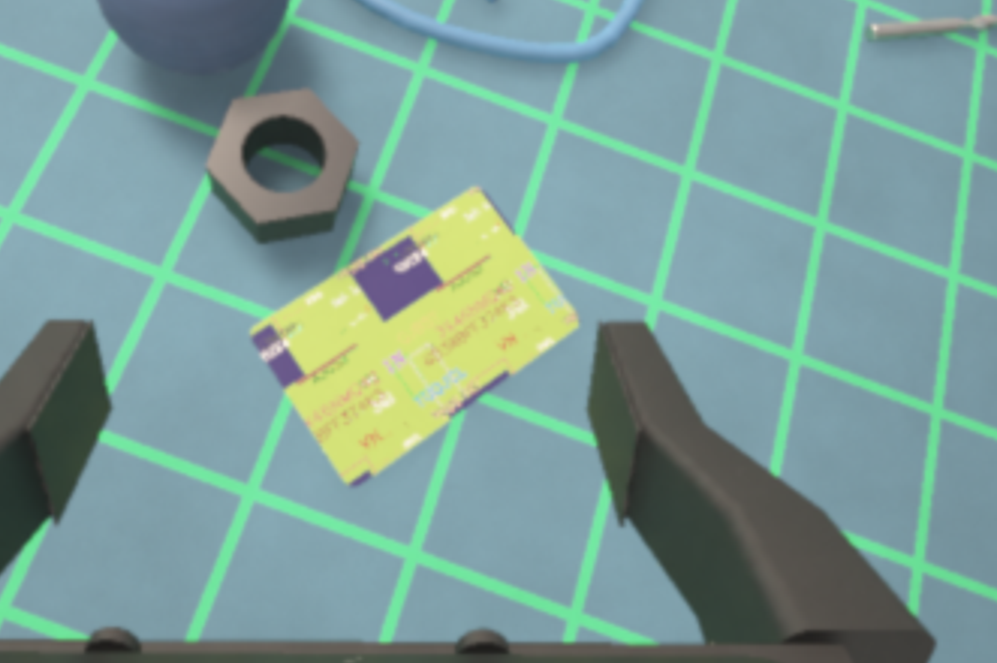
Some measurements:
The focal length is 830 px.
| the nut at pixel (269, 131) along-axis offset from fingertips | 12.1 centimeters |
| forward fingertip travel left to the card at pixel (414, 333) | 9.0 centimeters |
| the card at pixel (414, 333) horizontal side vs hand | right |
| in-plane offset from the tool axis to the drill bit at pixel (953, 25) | 20.9 centimeters to the right and 0.8 centimeters up |
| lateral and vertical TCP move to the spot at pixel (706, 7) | 11.7 centimeters to the right and 1.5 centimeters up |
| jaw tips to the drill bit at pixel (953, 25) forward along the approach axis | 19.2 centimeters |
